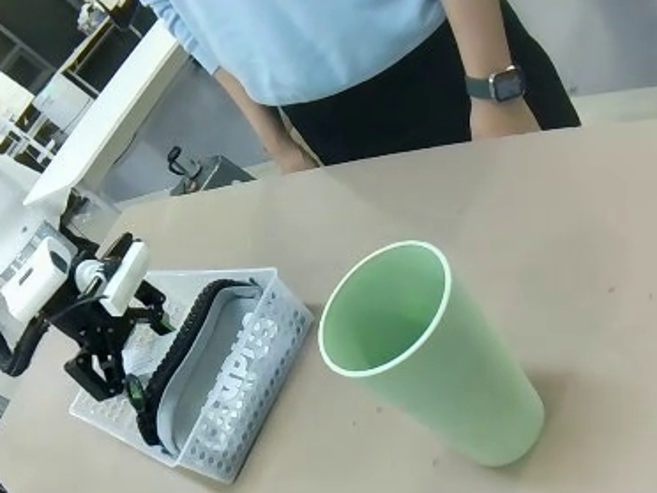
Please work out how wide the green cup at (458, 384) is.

7 centimetres

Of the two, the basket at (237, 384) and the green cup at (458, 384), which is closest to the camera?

The green cup

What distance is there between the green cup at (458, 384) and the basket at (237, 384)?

28 centimetres

